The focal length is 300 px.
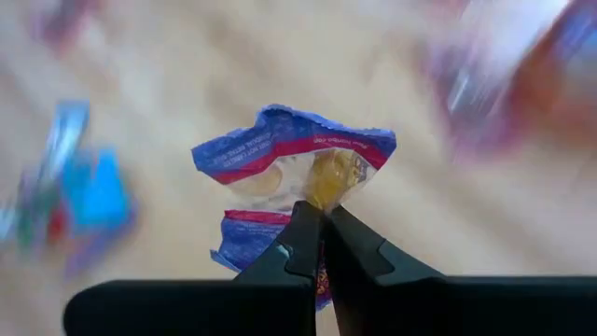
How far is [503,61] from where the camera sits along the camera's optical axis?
0.825ft

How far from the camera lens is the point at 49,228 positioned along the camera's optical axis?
0.257m

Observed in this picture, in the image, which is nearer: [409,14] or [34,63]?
[409,14]

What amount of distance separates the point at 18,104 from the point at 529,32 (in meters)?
0.506

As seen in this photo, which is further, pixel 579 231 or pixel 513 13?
pixel 513 13

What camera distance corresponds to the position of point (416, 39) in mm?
273

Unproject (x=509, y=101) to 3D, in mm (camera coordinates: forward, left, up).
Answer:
(239, -168, 52)

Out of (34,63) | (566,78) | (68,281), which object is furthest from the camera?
(34,63)

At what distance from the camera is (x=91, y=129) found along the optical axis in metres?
0.298

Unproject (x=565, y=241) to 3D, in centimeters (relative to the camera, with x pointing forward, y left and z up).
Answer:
(20.6, -18.4, -5.1)

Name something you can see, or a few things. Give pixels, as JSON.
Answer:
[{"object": "purple-and-pink wrapped candy", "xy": [297, 167]}]

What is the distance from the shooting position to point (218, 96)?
11.30 inches

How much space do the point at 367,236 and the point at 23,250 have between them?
0.329m

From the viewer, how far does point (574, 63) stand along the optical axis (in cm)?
23.3

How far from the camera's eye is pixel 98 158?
0.273 metres

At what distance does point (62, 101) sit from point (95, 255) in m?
0.173

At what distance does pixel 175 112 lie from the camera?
0.289 metres

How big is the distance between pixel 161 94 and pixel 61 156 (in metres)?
0.108
